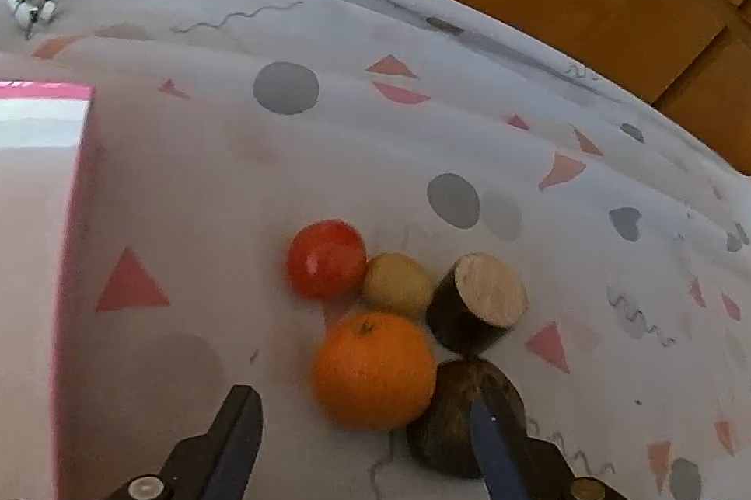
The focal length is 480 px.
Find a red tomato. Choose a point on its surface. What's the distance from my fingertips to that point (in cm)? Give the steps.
Where the fingertips would meet: pixel (362, 393), depth: about 13.1 cm
Red tomato: pixel (326, 258), depth: about 16.4 cm
Forward = object depth - fingertip depth = 16.4 - 13.1 = 3.3 cm
Right of the fingertips: about -1.2 cm
Down from the fingertips: about -3.8 cm
Distance = sqrt(forward^2 + right^2 + down^2) = sqrt(3.3^2 + (-1.2)^2 + (-3.8)^2) = 5.2 cm
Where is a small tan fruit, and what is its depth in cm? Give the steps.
Pixel: (398, 283)
Edges: (364, 275), (432, 294)
Span in the image = sqrt((432 - 364)^2 + (294 - 275)^2) = 71 px
True span: about 2.7 cm
Depth = focal length * true span / span in the image = 480 * 2.7 / 71 = 18.3 cm
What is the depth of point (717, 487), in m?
0.207
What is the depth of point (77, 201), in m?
0.139
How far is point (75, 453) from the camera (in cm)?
11.4
